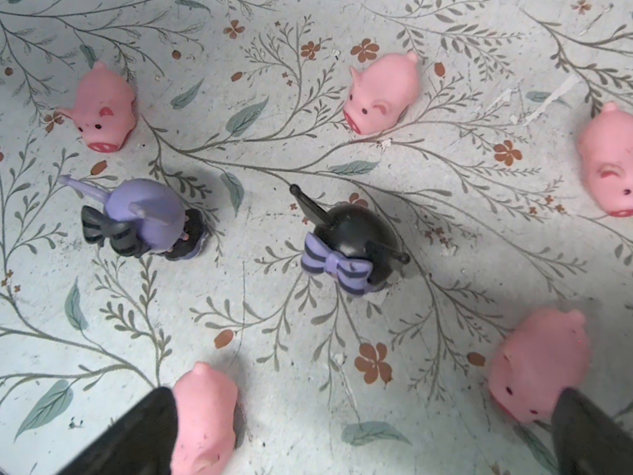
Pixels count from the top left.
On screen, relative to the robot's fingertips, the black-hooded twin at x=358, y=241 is higher.
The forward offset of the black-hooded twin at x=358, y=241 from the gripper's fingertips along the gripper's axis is 71 millimetres.
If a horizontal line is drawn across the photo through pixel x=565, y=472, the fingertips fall above it.
